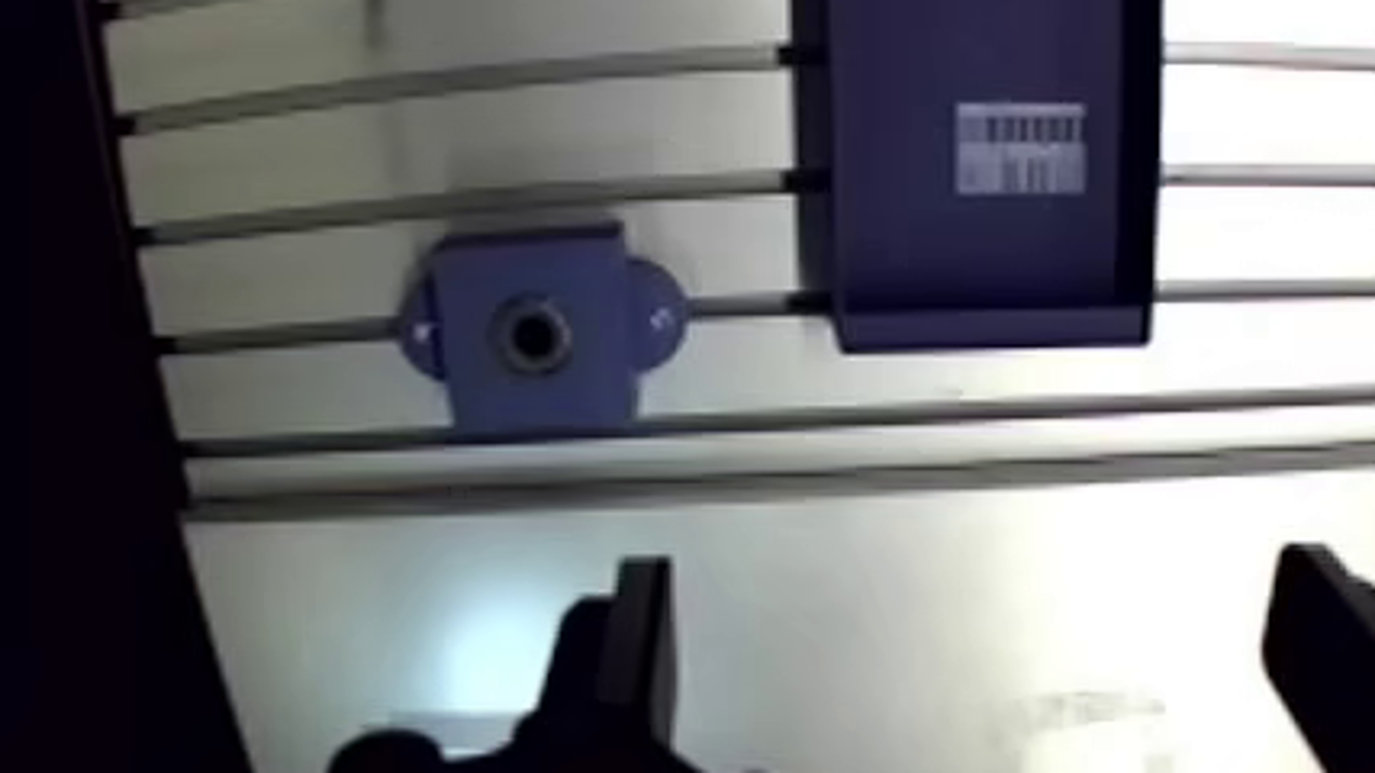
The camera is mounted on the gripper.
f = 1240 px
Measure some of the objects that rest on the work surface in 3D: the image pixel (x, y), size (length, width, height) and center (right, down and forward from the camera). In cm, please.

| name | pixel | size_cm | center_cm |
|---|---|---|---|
| blue block with hole | [526, 333] | [11.5, 8.1, 2.1] | [-5.9, -2.2, 49.0] |

